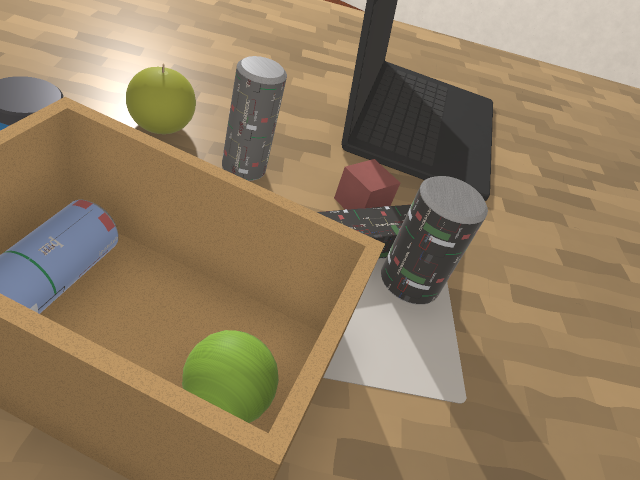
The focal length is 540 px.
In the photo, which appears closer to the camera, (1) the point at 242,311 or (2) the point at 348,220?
(1) the point at 242,311

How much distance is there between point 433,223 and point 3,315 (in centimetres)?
33.9

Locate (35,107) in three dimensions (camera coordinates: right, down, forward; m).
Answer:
(-0.251, -0.117, 0.478)

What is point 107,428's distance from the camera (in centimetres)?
33.5

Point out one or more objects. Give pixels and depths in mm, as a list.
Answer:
- cube [366,186]: 607 mm
- laptop [414,114]: 837 mm
- can [433,239]: 497 mm

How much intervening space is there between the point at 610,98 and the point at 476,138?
495mm

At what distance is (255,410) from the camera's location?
1.250 feet

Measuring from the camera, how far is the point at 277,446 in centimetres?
28.8

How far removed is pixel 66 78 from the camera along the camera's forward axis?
699 millimetres

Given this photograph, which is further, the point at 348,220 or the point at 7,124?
the point at 348,220

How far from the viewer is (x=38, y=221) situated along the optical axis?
48.4cm

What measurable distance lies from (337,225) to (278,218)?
0.158ft

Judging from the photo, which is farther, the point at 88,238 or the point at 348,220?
the point at 348,220

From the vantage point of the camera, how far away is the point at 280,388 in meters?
0.45

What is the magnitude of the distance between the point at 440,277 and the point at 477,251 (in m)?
0.14

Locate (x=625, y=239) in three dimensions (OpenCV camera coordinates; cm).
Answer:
(42.2, 0.0, 75.2)

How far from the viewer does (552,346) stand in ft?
1.86

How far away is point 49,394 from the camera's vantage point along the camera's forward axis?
33.8 cm
